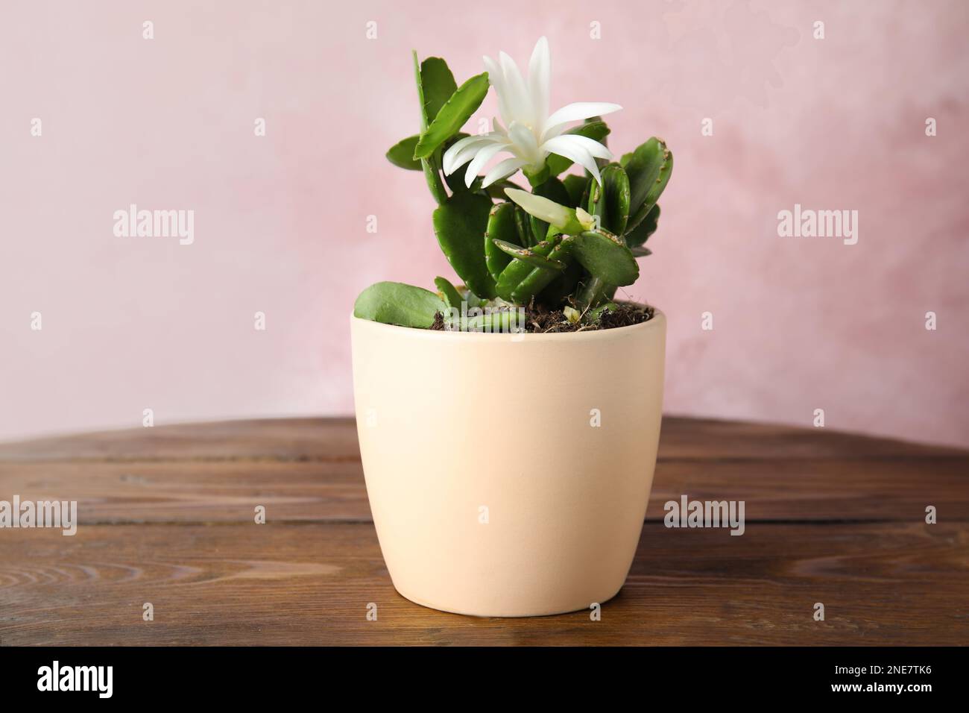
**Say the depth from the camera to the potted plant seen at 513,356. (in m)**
About 0.590m

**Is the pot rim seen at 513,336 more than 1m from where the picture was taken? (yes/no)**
No

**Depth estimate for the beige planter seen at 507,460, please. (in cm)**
About 59.9cm

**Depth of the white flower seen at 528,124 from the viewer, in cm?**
About 62.0cm

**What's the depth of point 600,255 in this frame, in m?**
About 0.596m

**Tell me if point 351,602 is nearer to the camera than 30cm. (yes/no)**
No

